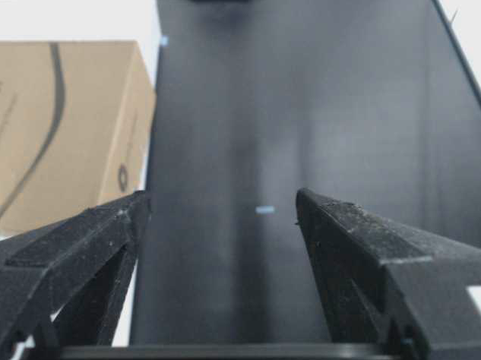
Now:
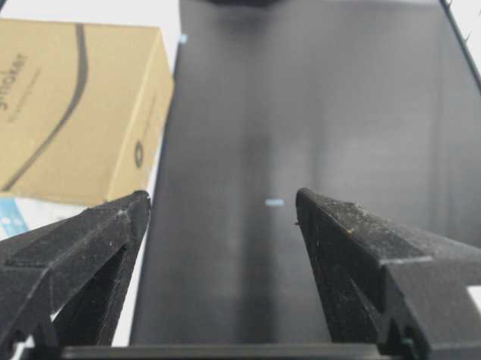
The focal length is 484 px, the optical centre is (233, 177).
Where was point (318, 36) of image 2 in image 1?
[301, 29]
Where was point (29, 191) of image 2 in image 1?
[11, 229]
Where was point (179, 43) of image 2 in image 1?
[160, 47]
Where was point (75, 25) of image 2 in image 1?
[50, 44]
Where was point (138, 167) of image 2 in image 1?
[123, 191]
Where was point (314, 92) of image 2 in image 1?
[299, 89]
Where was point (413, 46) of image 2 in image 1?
[398, 34]
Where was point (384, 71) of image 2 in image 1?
[370, 62]
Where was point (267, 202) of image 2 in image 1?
[258, 209]
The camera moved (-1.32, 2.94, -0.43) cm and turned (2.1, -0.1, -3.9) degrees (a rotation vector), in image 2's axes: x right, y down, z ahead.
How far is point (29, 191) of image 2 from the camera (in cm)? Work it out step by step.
In image 1: (11, 229)
Lens distortion: small
With the camera's turn undone = (11, 229) rotated by (-2.1, 0.1, 3.9) degrees = (7, 232)
Disparity in y = 232 - 191 = 41 px
Pixels from centre = 232 - 177 = 55 px
Depth = (focal length * move down - pixels from centre * move ahead) / disparity = (484 * 2.94 - 55 * (-0.43)) / 41 = (1422.96 - (-23.65)) / 41 = 1446.61 / 41 = 35.3 cm
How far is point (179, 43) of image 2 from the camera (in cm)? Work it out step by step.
In image 1: (160, 47)
Lens distortion: small
With the camera's turn undone = (160, 47) rotated by (-2.1, 0.1, 3.9) degrees = (170, 61)
Disparity in y = 61 - 43 = 18 px
Pixels from centre = 61 - 177 = -116 px
Depth = (focal length * move down - pixels from centre * move ahead) / disparity = (484 * 2.94 - (-116) * (-0.43)) / 18 = (1422.96 - 49.88) / 18 = 1373.08 / 18 = 76.3 cm
